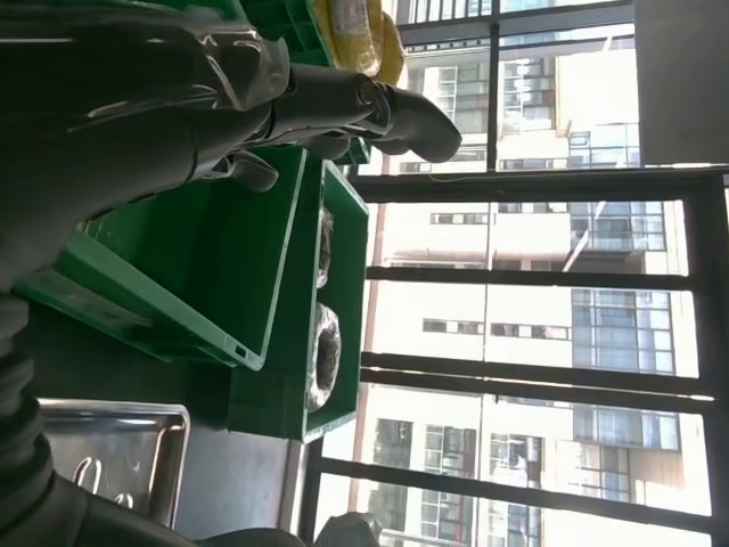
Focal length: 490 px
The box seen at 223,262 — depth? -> 44.5cm
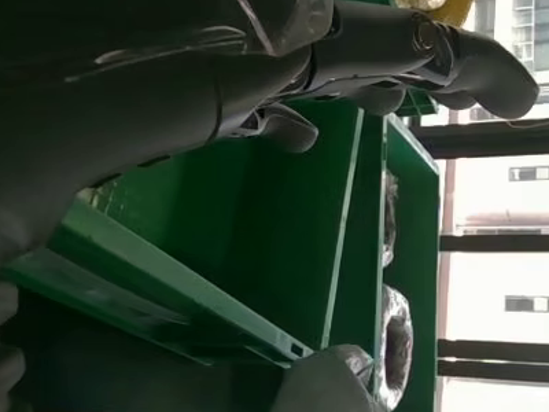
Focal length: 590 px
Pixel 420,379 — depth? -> 64.9cm
